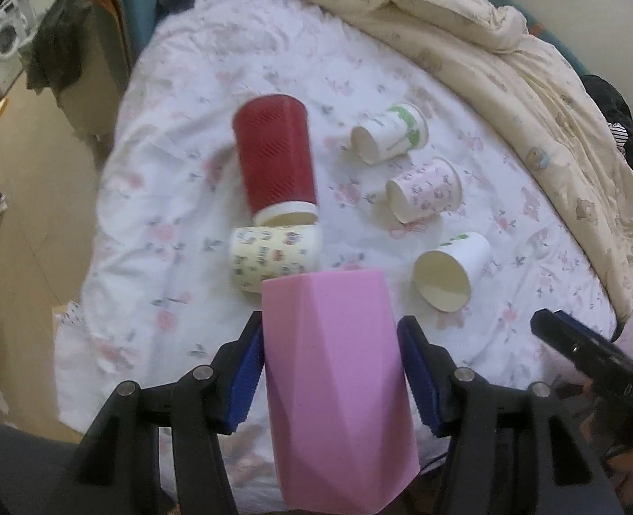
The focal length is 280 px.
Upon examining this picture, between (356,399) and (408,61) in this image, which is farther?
(408,61)

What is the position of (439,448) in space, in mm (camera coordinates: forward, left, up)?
(224, -128, -208)

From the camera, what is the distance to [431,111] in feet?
1.293

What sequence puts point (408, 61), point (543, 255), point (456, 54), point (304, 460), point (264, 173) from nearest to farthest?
point (304, 460) < point (264, 173) < point (543, 255) < point (456, 54) < point (408, 61)

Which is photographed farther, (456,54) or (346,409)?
(456,54)

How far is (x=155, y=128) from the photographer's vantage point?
247mm

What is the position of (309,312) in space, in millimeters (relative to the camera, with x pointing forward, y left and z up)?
(94, 2, -19)

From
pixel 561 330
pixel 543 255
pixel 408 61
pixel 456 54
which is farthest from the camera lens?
pixel 408 61

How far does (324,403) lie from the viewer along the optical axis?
83 mm

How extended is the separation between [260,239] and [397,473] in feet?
0.583

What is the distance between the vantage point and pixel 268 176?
8.94 inches

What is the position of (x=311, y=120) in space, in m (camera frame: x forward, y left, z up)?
(0.333, 0.009, 0.180)

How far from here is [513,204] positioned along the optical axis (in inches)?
14.00

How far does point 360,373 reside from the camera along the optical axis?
0.290 ft

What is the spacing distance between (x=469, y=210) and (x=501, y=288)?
118 mm

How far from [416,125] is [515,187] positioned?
23.3 cm

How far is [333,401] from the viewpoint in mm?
83

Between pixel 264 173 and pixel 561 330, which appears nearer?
pixel 561 330

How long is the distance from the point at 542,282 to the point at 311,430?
418 millimetres

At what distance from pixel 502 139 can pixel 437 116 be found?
151 mm

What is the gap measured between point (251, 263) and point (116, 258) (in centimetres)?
13.2

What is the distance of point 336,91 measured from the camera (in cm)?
36.5

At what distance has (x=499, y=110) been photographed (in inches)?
14.64
